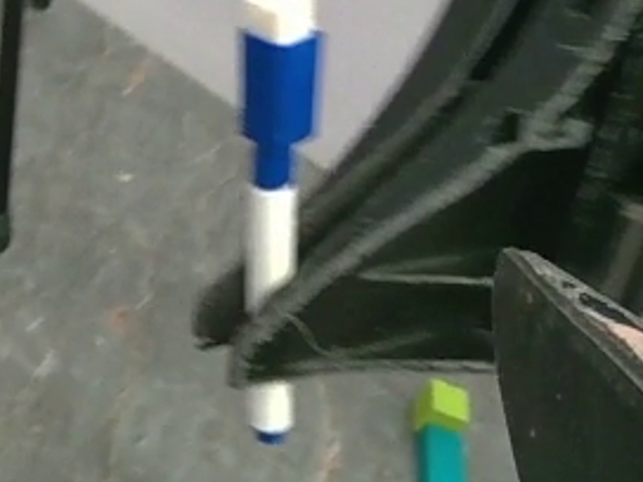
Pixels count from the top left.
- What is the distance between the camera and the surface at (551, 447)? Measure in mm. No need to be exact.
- 124 mm
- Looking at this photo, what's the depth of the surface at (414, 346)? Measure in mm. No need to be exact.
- 242 mm
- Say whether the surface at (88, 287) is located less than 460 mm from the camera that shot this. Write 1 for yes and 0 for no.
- 0
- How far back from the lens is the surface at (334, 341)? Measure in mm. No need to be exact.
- 233 mm
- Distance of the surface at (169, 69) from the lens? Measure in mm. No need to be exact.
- 794 mm
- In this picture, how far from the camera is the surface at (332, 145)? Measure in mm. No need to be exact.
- 827 mm
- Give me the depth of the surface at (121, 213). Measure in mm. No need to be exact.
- 661 mm
